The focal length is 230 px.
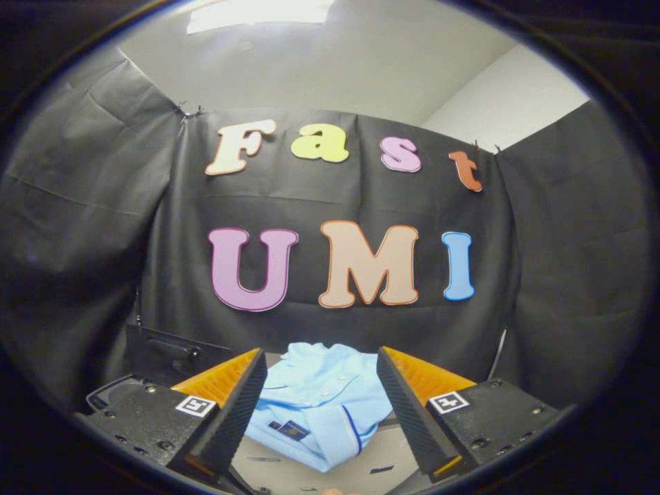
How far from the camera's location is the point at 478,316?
0.667 m

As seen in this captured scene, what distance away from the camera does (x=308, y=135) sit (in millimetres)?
816

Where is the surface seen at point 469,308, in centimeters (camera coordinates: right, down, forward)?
(50.4, 24.6, 67.4)

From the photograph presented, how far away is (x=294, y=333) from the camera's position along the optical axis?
638 mm

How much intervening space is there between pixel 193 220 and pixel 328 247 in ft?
1.643

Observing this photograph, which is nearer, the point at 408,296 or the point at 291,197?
the point at 408,296

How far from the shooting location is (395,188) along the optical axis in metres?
0.771

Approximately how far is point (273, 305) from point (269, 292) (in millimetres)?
48

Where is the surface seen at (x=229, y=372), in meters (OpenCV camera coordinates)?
(-0.057, 0.081, 0.100)

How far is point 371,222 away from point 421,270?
0.245 meters

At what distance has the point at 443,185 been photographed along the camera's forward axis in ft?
2.650

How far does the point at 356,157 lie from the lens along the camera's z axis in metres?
0.802

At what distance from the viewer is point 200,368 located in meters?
0.405

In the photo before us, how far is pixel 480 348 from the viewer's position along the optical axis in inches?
25.25

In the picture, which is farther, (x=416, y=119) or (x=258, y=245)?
(x=416, y=119)

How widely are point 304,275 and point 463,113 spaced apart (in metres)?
1.986

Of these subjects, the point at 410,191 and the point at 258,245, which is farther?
the point at 410,191
